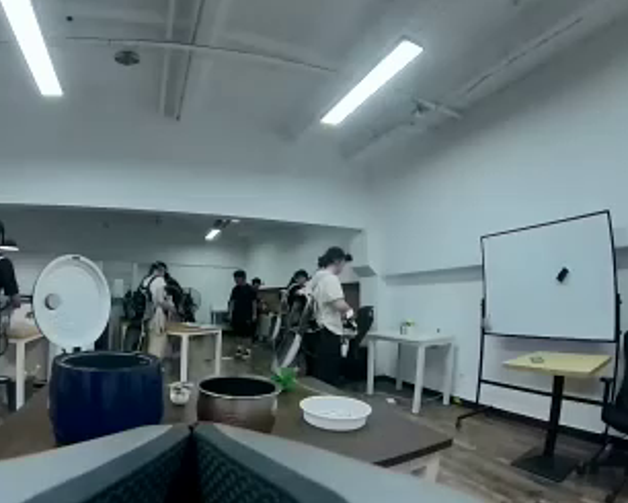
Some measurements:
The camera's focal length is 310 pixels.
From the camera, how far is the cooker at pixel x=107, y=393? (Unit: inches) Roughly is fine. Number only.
20
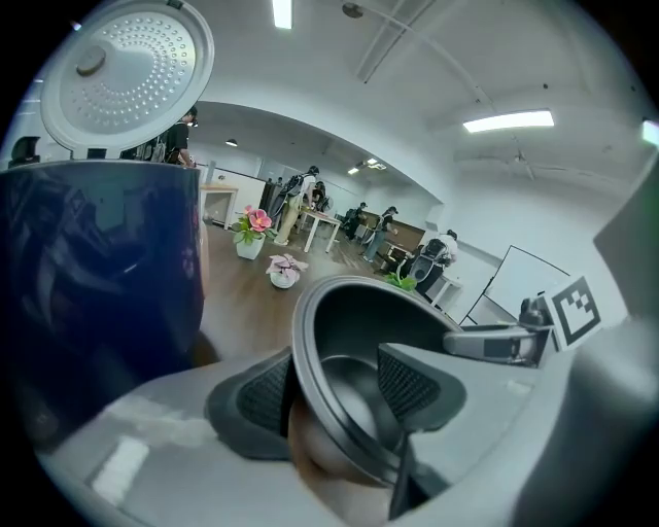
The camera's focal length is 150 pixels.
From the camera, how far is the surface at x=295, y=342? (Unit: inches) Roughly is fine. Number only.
3
